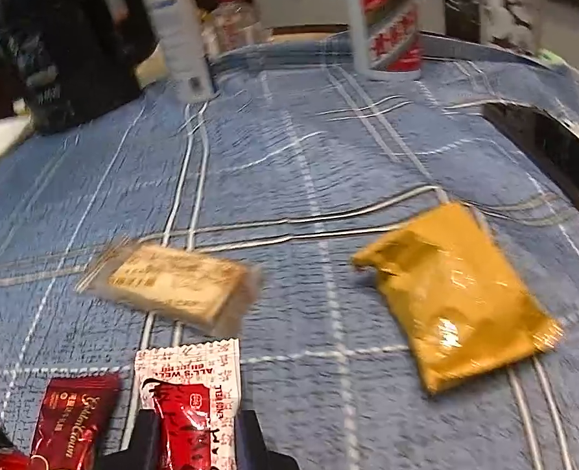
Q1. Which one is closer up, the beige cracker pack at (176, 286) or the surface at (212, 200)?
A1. beige cracker pack at (176, 286)

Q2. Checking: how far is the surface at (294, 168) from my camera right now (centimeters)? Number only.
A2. 25.2

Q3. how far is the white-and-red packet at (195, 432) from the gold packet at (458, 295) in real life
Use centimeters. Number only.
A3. 10.2

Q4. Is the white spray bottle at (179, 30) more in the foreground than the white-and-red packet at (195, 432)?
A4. No

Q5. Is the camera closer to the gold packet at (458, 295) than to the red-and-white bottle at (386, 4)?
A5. Yes

